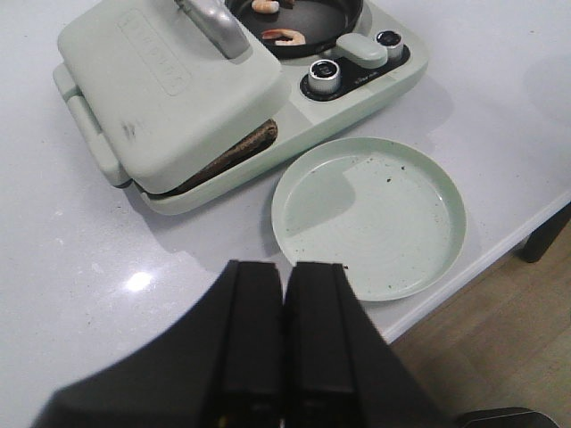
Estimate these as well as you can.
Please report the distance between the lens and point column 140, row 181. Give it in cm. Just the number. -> 37.2
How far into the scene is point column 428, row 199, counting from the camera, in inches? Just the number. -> 17.4
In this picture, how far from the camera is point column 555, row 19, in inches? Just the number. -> 23.2
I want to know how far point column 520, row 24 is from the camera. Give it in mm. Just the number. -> 589
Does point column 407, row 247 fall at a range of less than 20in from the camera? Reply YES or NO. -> YES
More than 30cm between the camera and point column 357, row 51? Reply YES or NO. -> YES
